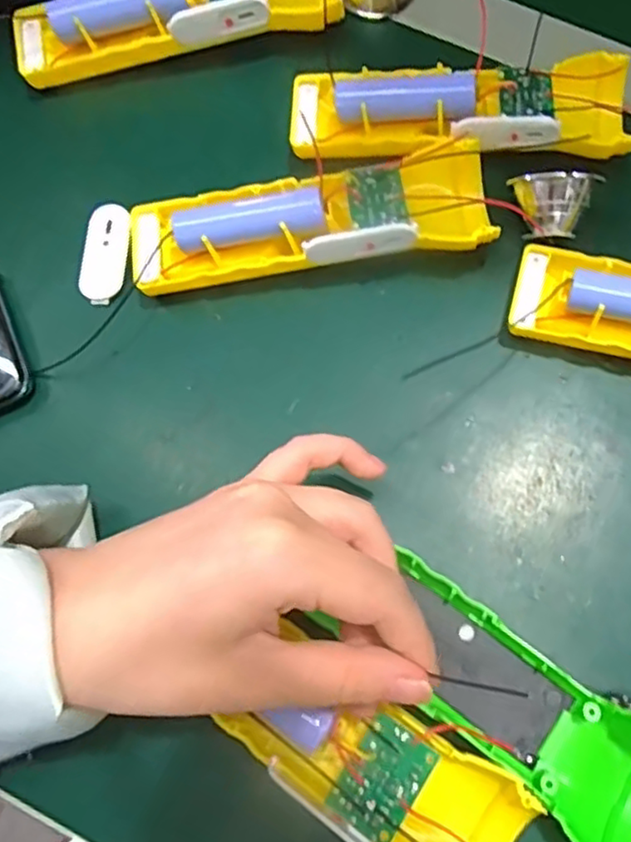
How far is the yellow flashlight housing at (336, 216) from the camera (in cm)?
29.7
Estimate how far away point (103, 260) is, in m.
0.300
